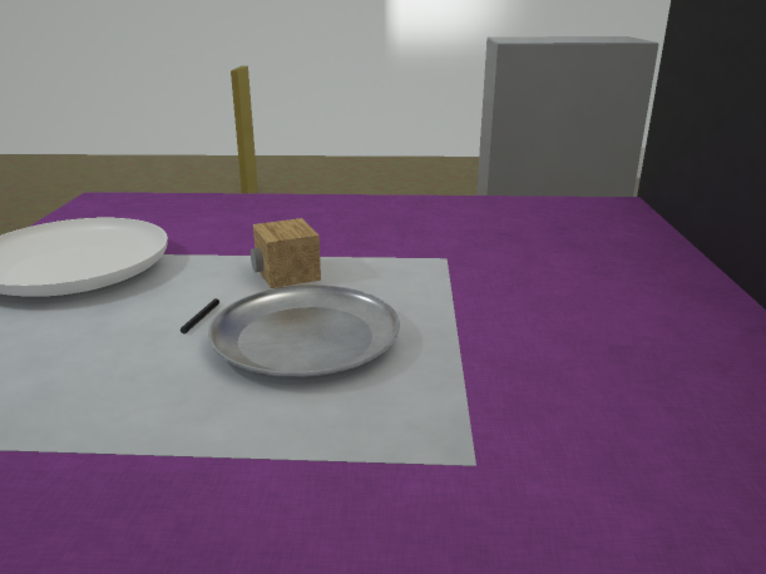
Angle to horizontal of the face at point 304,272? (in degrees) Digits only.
90
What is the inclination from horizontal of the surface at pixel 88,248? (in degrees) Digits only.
2
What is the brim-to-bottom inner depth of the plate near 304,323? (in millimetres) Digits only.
15
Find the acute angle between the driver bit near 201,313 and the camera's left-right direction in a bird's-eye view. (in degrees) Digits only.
75
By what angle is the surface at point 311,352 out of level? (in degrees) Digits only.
0
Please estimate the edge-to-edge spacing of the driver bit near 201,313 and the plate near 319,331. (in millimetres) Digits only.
30
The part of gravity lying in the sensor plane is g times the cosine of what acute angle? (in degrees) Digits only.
24
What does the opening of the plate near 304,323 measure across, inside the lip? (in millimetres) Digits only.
192
